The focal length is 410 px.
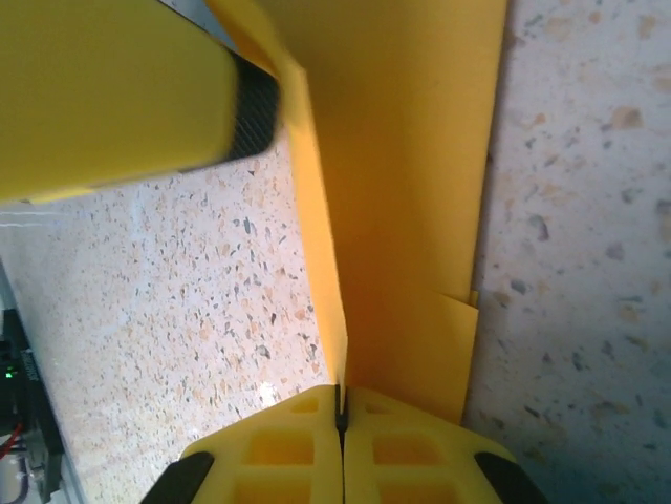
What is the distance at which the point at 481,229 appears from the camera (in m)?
0.075

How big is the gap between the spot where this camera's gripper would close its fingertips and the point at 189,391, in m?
0.093

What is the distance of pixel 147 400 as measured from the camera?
0.631 feet

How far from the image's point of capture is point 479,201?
74mm

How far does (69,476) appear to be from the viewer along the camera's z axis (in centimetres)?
31.3

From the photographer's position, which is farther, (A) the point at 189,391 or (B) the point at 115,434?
(B) the point at 115,434

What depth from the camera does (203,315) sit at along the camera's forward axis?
0.488 feet

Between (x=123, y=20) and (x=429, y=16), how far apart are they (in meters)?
0.055

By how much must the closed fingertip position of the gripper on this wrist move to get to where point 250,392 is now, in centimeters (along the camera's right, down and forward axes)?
(-2.9, 0.9, 3.8)

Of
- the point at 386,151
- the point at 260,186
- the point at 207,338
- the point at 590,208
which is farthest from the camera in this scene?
the point at 207,338

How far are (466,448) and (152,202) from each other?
15.8 cm

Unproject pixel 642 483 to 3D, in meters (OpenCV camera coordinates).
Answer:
(0.045, 0.034, 0.060)

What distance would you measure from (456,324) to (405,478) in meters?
0.031

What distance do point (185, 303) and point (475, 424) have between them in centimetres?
11.8

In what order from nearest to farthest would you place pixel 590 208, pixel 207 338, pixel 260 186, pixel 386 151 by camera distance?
pixel 590 208 → pixel 386 151 → pixel 260 186 → pixel 207 338

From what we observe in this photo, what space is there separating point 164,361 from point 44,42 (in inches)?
6.25

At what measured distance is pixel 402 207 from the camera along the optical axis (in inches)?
3.25

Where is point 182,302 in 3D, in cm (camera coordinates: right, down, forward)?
(-6.0, 1.8, 16.0)

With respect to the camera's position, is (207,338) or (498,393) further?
(207,338)

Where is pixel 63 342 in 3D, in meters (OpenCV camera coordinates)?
(-0.201, 0.064, 0.299)

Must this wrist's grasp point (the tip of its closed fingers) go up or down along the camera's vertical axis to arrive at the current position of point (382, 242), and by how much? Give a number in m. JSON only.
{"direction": "up", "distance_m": 0.038}

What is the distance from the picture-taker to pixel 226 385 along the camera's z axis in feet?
0.461

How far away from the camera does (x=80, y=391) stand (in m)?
0.274

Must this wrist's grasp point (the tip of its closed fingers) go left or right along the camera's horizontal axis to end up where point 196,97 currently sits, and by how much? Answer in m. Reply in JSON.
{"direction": "left", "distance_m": 0.019}

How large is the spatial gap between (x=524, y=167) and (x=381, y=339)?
0.144ft

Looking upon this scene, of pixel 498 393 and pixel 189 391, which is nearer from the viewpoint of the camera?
pixel 498 393

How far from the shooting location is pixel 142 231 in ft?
0.604
